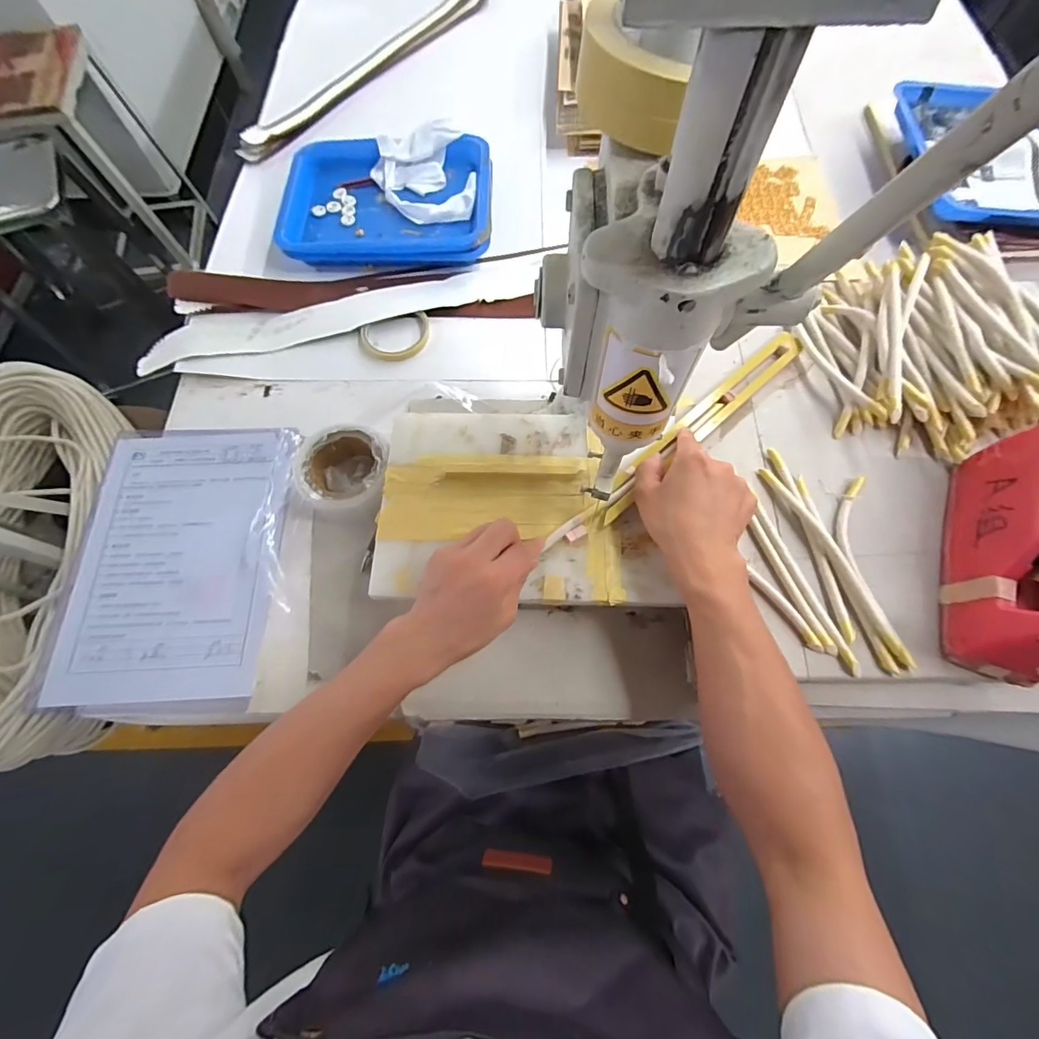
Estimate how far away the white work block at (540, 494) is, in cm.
46.6
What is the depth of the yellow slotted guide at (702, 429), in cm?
48.6
